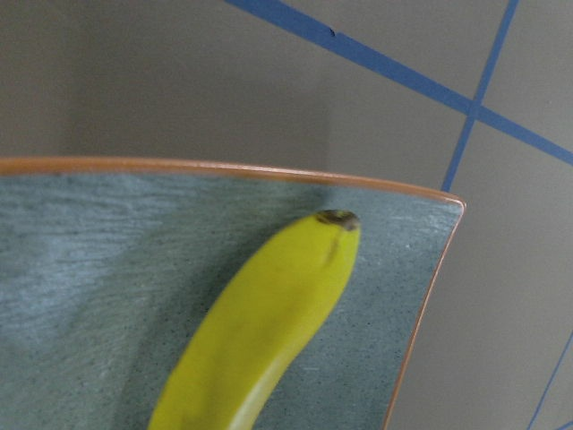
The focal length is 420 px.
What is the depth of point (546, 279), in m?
0.455
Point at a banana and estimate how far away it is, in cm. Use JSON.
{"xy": [281, 296], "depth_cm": 14.8}
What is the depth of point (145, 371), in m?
0.169
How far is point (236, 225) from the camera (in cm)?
15.9
